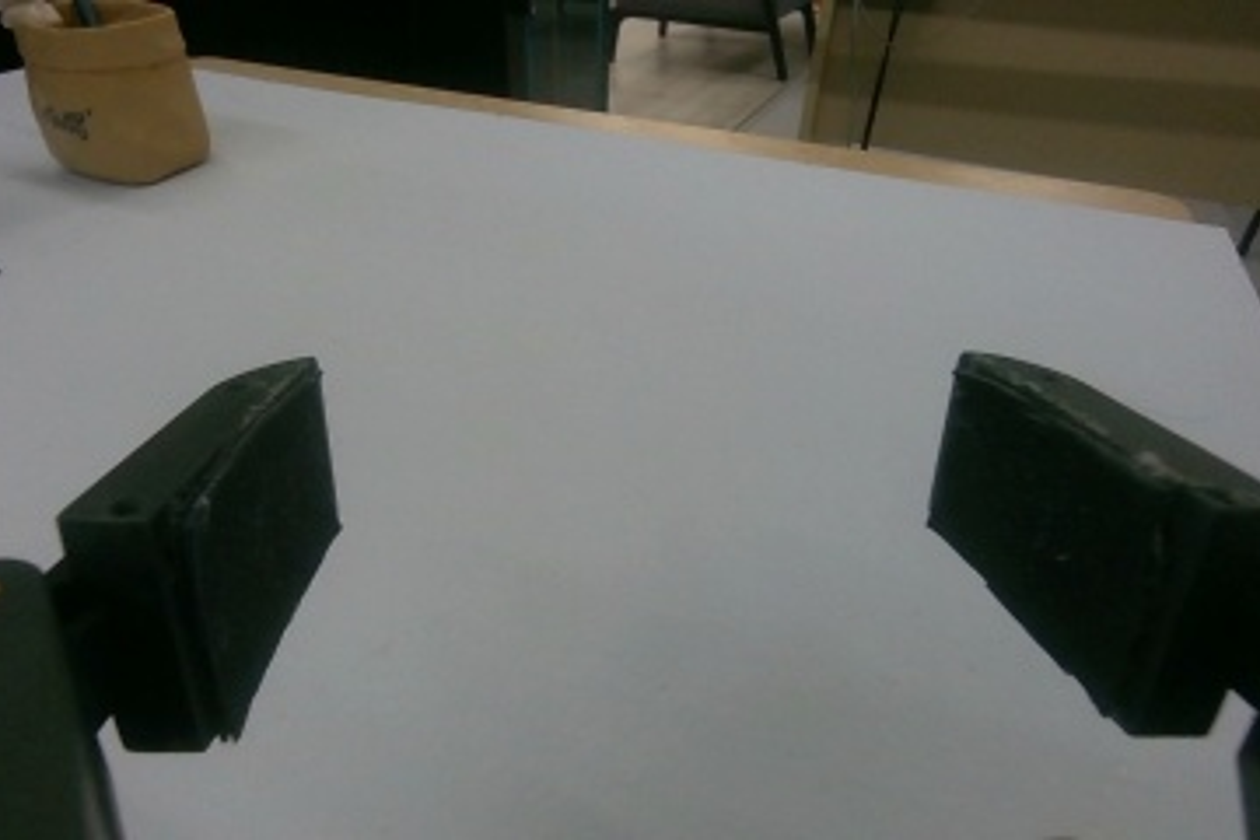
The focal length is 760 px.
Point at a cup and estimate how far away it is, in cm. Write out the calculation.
Location: (117, 89)
Edges: (32, 111), (191, 69)
Span in pixels = √((191 - 32)² + (111 - 69)²) = 164 px
Physical span ≈ 8.2 cm
Distance = focal length · physical span / span in pixels = 760 · 8.2 / 164 = 38.0 cm
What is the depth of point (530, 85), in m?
1.67
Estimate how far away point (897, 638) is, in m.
0.18
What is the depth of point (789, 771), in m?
0.15
